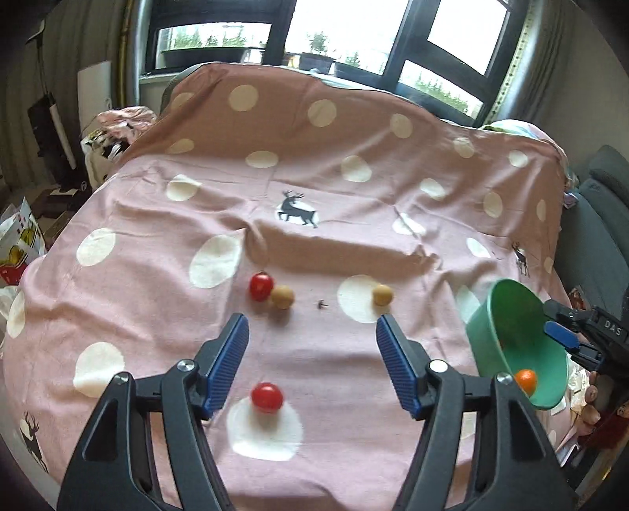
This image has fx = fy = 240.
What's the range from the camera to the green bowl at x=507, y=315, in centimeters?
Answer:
28.9 cm
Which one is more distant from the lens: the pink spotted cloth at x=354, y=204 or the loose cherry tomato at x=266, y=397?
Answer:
the pink spotted cloth
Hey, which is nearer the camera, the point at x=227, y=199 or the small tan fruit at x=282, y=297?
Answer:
the small tan fruit at x=282, y=297
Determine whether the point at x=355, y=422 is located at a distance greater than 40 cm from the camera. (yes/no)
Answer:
no
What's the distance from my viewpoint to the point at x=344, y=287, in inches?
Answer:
11.7 in
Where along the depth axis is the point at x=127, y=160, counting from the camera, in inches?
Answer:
15.3 in
